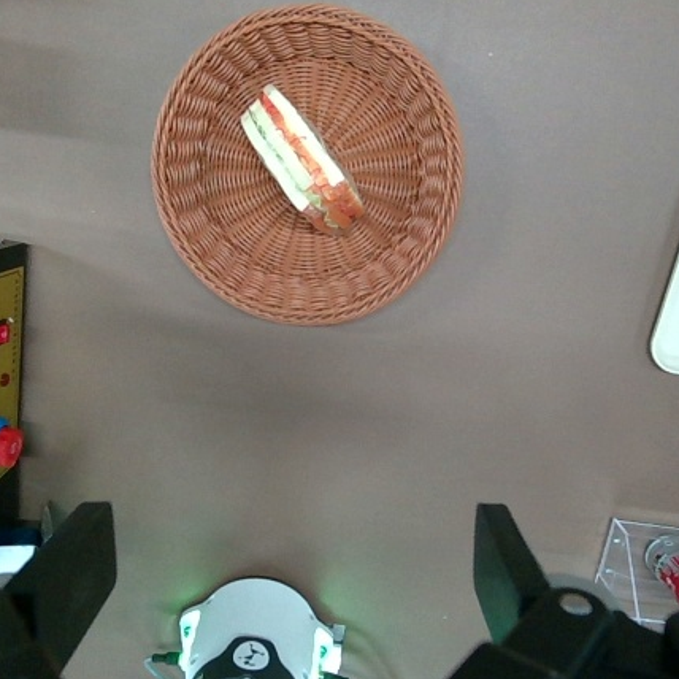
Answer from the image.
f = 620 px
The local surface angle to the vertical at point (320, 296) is 44 degrees.
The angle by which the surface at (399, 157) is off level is 3 degrees.
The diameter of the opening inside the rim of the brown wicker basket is 27 centimetres.
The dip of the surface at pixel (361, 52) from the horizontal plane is 59 degrees.
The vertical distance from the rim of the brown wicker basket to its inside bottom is 4 centimetres.
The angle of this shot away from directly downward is 16 degrees.
